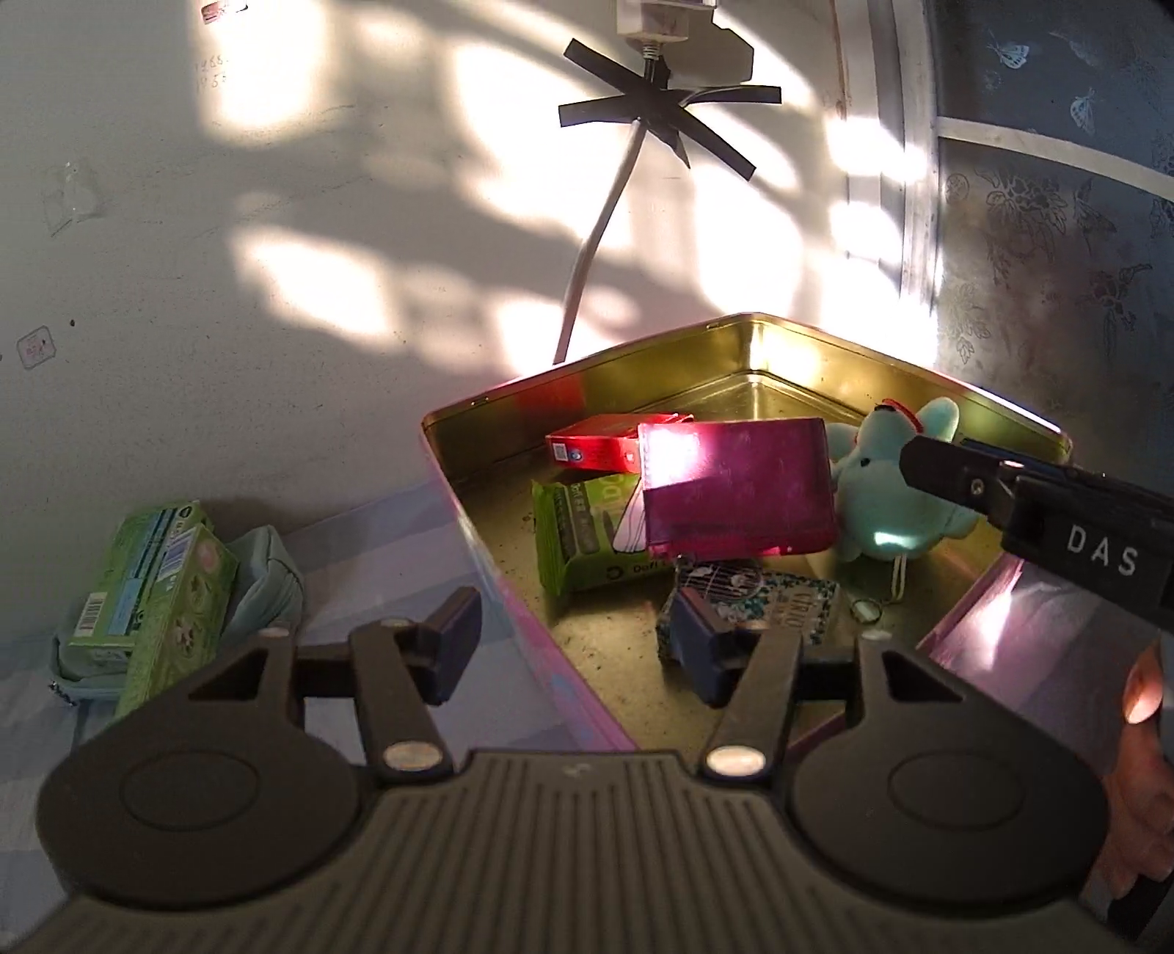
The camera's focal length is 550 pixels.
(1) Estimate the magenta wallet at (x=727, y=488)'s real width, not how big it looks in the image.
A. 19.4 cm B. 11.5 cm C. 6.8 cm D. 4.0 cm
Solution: C
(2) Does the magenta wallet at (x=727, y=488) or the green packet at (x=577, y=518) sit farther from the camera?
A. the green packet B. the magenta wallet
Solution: A
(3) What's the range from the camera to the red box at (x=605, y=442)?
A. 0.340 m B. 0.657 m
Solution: A
